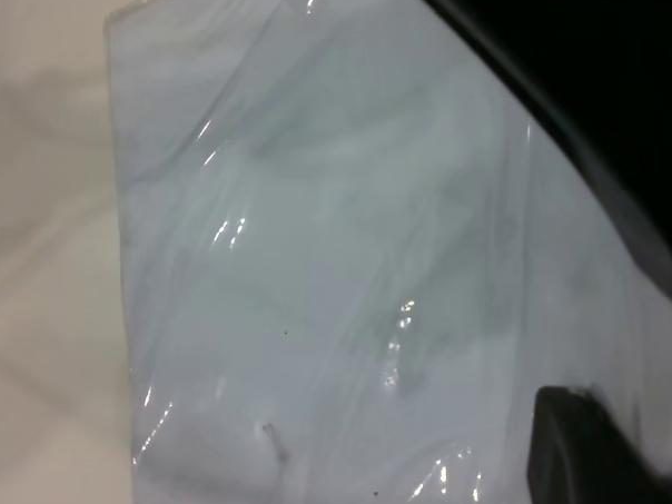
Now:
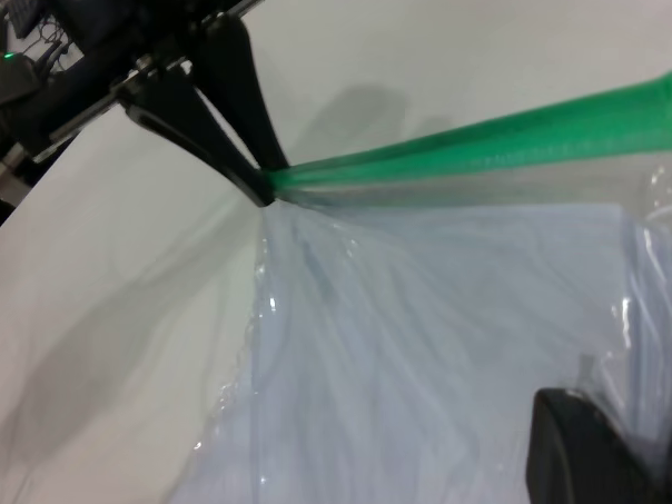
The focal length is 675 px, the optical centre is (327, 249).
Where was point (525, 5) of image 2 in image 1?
out of view
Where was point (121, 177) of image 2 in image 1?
out of view
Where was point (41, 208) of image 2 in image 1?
out of view
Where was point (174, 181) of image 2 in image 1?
out of view
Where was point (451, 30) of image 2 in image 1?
out of view
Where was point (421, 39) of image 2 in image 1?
out of view
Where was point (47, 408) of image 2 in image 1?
out of view
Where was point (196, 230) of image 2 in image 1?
out of view
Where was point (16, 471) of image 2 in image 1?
out of view
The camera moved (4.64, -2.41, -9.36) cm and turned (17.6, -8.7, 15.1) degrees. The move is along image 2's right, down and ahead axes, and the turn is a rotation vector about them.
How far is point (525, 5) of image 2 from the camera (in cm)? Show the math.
Same point in image 1: out of view, so can't triangulate
Depth by eye ≈ 40.6 cm
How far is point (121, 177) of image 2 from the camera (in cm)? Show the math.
Same point in image 1: out of view, so can't triangulate
Depth by eye ≈ 63.8 cm
